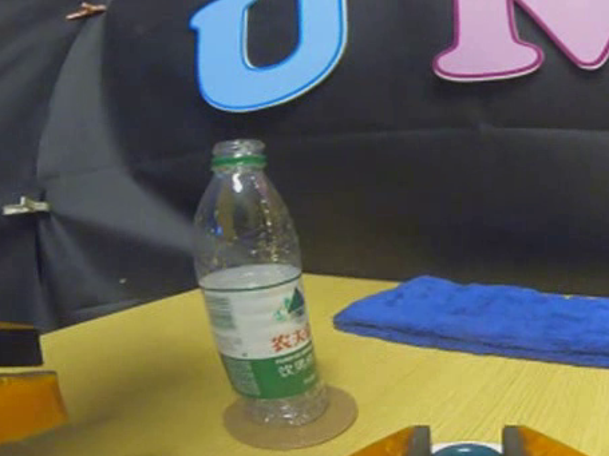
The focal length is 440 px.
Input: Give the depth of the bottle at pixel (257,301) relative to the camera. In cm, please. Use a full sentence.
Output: The bottle at pixel (257,301) appears at a camera distance of 23.5 centimeters.
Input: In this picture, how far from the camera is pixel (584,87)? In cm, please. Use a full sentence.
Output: Pixel (584,87) lies at roughly 36.3 centimeters from the camera.
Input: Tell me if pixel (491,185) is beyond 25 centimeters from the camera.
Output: Yes.
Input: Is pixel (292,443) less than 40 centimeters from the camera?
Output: Yes.
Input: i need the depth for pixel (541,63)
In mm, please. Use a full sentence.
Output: In camera coordinates, pixel (541,63) has a depth of 387 millimeters.
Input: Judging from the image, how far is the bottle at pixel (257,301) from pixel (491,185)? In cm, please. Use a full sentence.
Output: The bottle at pixel (257,301) and pixel (491,185) are 35.0 centimeters apart.
